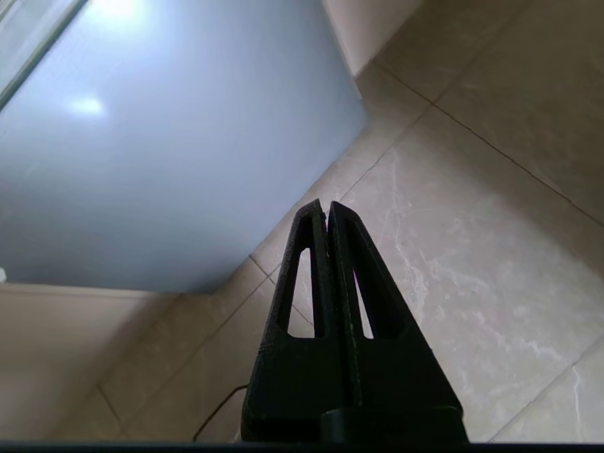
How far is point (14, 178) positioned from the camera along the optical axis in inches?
18.77

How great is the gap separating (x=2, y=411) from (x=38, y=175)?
752 mm

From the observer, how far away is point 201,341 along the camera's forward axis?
109.6 cm

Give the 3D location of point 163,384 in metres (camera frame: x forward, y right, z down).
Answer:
(1.118, -0.387, 0.441)

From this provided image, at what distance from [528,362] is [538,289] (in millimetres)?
153

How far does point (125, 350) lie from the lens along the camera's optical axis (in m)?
1.138

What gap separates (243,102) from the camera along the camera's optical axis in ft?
2.171

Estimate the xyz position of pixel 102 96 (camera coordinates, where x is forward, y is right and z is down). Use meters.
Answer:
(0.488, -0.244, -0.159)

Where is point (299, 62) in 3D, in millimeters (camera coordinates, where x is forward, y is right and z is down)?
(694, -4, -281)

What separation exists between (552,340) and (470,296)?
17.5cm

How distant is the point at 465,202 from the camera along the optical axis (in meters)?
0.950

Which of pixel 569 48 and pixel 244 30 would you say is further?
pixel 569 48

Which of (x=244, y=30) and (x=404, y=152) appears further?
(x=404, y=152)

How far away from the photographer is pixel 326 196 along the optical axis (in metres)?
1.063

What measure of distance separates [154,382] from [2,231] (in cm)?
75.3

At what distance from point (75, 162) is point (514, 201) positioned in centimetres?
86.5

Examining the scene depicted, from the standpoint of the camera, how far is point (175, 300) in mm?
1133

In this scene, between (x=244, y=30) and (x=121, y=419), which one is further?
(x=121, y=419)

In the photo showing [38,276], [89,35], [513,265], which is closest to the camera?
[89,35]

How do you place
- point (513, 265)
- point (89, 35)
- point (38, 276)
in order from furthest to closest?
point (513, 265)
point (38, 276)
point (89, 35)

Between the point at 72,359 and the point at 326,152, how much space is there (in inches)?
31.48

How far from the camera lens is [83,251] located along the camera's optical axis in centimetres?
63.5

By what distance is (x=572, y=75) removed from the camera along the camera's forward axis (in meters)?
0.920
